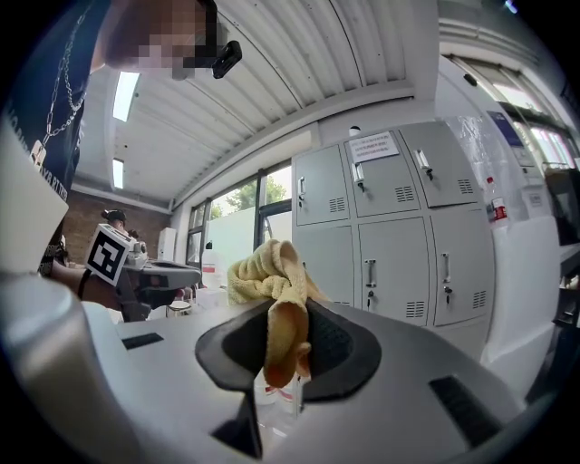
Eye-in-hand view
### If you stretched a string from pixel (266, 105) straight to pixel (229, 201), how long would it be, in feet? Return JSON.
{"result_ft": 6}

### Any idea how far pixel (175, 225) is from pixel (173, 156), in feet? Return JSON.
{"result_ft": 7}

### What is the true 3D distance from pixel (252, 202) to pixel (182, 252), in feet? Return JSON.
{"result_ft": 8}

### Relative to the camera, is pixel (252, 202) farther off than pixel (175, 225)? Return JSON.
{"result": false}

